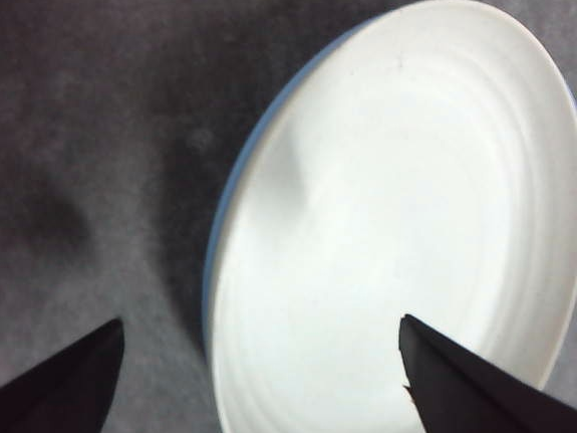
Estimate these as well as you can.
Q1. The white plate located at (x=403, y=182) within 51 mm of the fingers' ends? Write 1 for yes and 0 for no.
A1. 0

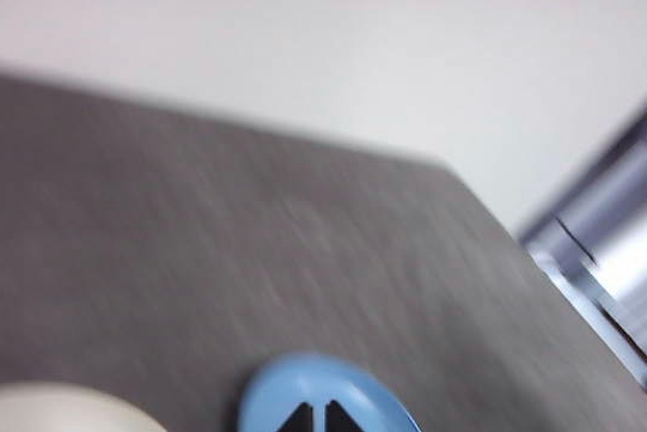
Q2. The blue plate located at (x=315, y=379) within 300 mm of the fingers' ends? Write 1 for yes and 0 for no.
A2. 0

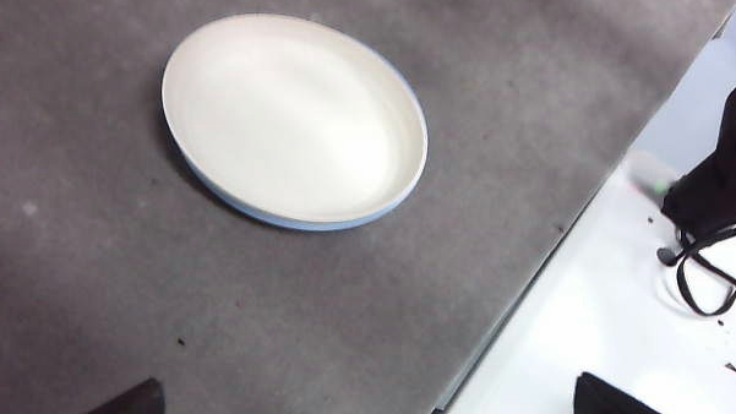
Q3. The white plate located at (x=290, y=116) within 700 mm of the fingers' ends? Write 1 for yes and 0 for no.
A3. 1

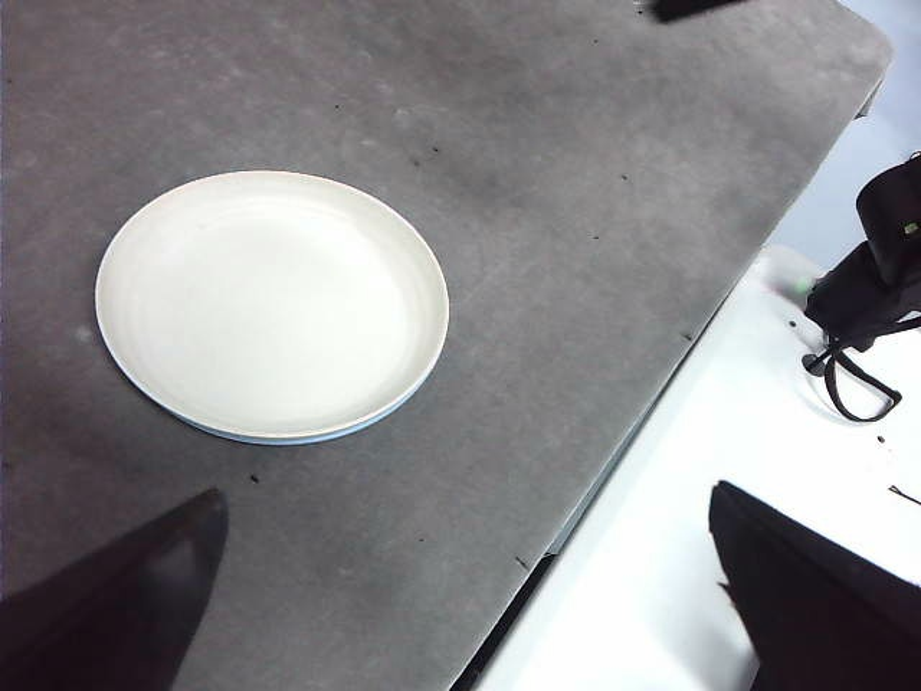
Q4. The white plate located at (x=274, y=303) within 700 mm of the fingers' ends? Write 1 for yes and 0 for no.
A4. 1

